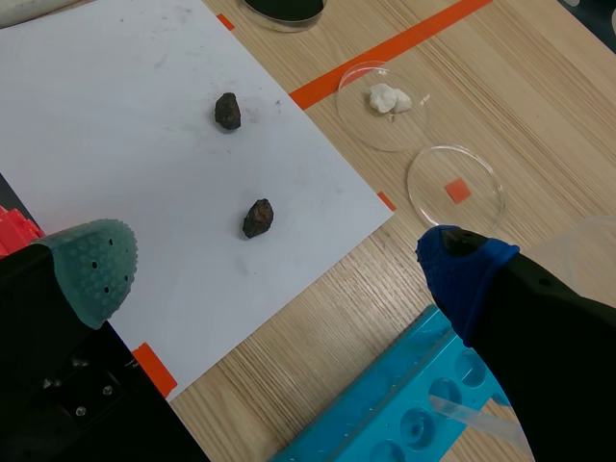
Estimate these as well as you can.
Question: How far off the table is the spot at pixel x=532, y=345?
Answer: 195 mm

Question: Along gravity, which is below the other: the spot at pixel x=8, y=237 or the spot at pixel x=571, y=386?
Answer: The spot at pixel x=8, y=237

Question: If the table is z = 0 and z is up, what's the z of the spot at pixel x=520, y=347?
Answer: 191 mm

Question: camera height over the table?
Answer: 264 mm

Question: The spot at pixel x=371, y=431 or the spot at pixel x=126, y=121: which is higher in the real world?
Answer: The spot at pixel x=371, y=431

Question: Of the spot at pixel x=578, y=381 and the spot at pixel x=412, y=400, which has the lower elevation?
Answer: The spot at pixel x=412, y=400

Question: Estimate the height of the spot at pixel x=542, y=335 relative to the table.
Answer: 198 mm

